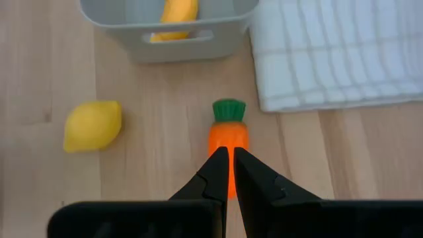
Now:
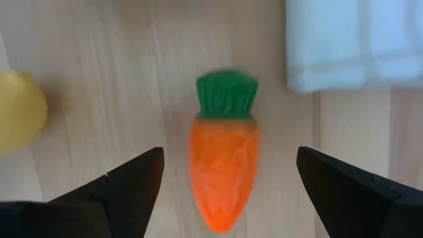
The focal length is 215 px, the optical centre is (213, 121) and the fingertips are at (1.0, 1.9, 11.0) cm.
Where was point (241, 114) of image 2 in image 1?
[238, 119]
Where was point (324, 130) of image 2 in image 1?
[285, 136]
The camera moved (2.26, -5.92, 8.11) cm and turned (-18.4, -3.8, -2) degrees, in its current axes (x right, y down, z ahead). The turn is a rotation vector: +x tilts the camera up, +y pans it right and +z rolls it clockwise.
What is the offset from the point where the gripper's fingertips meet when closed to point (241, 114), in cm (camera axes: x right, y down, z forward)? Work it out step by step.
Same point in image 1: (238, 119)
Lens distortion: small
With the camera's turn undone = (238, 119) rotated by (18.4, 3.8, 2) degrees = (256, 48)
Shift in y = 48 - 114 = -66 px
Pixels from centre = 48 - 121 = -73 px
Depth = (focal length * move down - pixels from centre * move ahead) / shift = (215 * (-5.92) - (-73) * 8.11) / (-66) = (-1272.8 - (-592.03)) / (-66) = -680.77 / (-66) = 10.3 cm
Right of the camera = (x - centre x) * depth / focal length = (241 - 213) * 10.3 / 215 = 1.3 cm
Down from the camera = (y - centre y) * depth / focal length = (114 - 121) * 10.3 / 215 = -0.3 cm
Offset = (right, down, depth) - fingertips = (1.3, -0.3, 10.3) - (1.0, 1.9, 11.0) = (0.3, -2.2, -0.7) cm
Would closing now pinch that exact spot? no
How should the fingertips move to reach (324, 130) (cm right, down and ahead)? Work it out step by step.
Same point in image 1: (285, 136)
Lens distortion: small
With the camera's turn undone = (285, 136) rotated by (18.4, 3.8, 2) degrees = (304, 68)
Shift in y = 68 - 130 = -62 px
Pixels from centre = 68 - 121 = -53 px
Depth = (focal length * move down - pixels from centre * move ahead) / shift = (215 * (-5.92) - (-53) * 8.11) / (-62) = (-1272.8 - (-429.83)) / (-62) = -842.97 / (-62) = 13.6 cm
Right of the camera = (x - centre x) * depth / focal length = (324 - 213) * 13.6 / 215 = 7.0 cm
Down from the camera = (y - centre y) * depth / focal length = (130 - 121) * 13.6 / 215 = 0.6 cm
Offset = (right, down, depth) - fingertips = (7.0, 0.6, 13.6) - (1.0, 1.9, 11.0) = (6.0, -1.3, 2.6) cm
Would closing now pinch that exact spot? no
